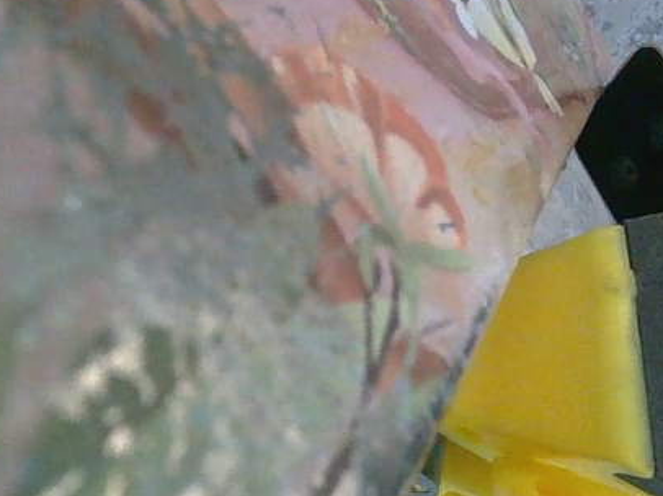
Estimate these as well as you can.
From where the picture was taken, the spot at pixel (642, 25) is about 613 mm away.
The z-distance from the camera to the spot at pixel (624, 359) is 75 mm.
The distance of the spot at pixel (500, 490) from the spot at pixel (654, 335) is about 28 mm.
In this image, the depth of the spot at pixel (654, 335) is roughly 77 mm.
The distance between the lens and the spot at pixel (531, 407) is 78 mm.
